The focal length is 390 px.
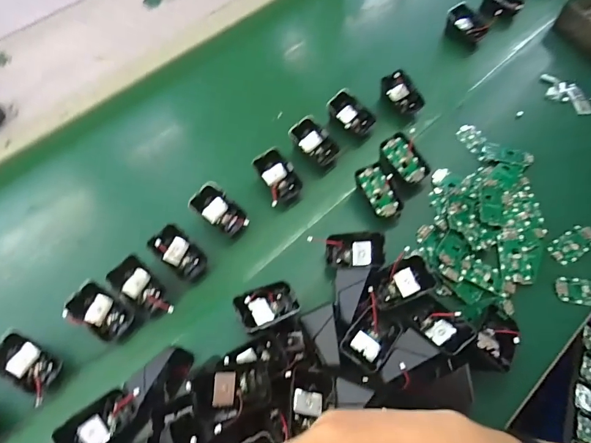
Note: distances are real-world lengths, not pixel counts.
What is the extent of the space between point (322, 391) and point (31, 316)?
1.279 ft

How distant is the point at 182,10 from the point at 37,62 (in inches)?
11.00

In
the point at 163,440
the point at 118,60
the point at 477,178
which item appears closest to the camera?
the point at 163,440

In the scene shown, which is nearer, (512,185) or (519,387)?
(519,387)

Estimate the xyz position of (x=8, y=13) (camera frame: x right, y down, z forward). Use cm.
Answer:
(-64.6, -46.7, 86.5)

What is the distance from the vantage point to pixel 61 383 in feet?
1.398

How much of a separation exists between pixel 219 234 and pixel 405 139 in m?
0.275

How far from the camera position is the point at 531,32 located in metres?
0.685

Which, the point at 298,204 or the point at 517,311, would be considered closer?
the point at 517,311

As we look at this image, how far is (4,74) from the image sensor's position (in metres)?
0.683

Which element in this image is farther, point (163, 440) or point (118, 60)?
point (118, 60)

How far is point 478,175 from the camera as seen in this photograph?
512 mm

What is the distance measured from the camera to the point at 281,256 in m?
0.497

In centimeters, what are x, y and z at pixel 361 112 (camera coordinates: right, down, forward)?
(9.7, -16.1, 57.0)

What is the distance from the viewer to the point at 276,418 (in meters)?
0.376

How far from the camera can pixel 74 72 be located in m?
0.670

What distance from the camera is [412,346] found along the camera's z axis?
0.391m

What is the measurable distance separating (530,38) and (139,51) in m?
0.688

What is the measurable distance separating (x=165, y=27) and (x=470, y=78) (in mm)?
565

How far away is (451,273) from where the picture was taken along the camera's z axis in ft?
1.470

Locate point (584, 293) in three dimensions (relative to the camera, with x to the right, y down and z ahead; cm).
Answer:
(33.8, 8.4, 45.0)

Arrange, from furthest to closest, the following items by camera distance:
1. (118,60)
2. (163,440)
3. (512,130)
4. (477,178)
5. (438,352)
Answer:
(118,60) > (512,130) > (477,178) > (438,352) > (163,440)

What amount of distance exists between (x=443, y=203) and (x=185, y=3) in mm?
629
